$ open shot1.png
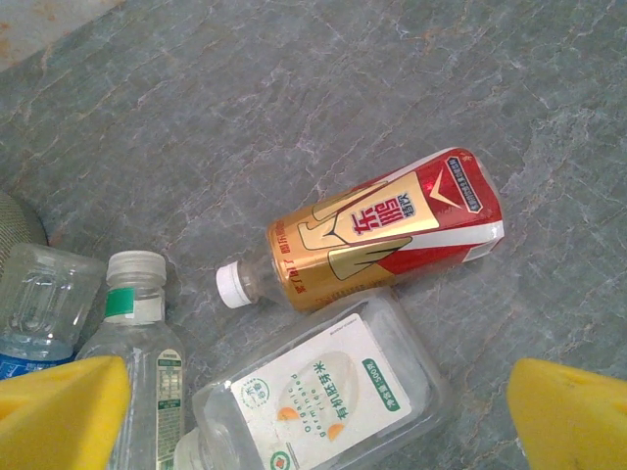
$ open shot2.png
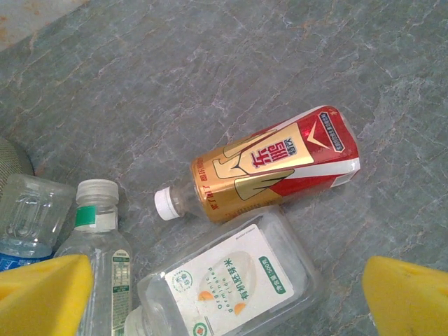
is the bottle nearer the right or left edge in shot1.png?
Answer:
right
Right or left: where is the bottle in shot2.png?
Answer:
right
